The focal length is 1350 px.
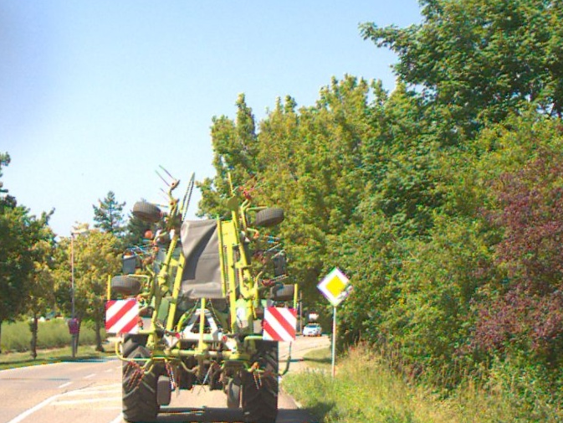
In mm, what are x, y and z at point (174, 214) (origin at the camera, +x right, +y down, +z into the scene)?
(-1442, 38, 18163)

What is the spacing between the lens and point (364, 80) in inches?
2573

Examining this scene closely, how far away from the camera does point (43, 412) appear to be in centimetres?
2161

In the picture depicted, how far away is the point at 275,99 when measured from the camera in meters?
65.6

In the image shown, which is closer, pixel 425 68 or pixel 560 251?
pixel 560 251

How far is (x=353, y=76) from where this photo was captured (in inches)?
2571

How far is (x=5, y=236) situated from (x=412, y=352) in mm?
38033

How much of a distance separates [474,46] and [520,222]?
17650mm

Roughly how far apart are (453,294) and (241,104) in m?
45.2

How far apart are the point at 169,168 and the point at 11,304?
5499cm

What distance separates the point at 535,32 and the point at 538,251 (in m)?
12.2

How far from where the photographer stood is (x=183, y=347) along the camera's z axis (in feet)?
63.7

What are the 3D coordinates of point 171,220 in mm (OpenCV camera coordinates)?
(-1482, 119, 18033)

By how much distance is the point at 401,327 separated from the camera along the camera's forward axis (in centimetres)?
2326

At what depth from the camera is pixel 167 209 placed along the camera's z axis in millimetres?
18116

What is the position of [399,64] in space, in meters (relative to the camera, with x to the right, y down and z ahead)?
(2.57, -3.03, 29.95)

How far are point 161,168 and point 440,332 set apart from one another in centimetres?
595

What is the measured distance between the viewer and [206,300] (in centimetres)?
1784

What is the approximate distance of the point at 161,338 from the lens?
697 inches
